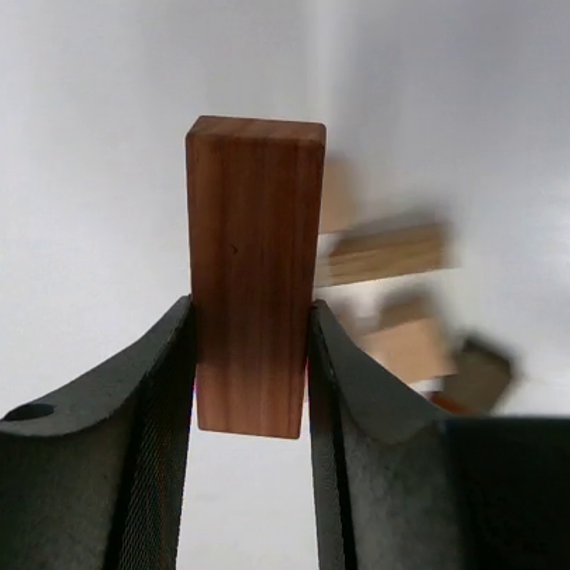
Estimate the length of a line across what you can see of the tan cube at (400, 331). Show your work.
True span ≈ 4.4 cm
Opposite edges: (392, 304), (417, 380)
Span in the image = sqrt((417 - 392)^2 + (380 - 304)^2) = 80 px
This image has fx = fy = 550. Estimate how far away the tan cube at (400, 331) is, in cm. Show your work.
Distance = focal length * true span / span in the image = 550 * 4.4 / 80 = 30.2 cm
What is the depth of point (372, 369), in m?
0.096
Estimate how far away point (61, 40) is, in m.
0.315
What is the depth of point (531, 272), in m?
0.266
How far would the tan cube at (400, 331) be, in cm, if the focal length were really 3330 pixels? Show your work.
Distance = focal length * true span / span in the image = 3330 * 4.4 / 80 = 183.2 cm
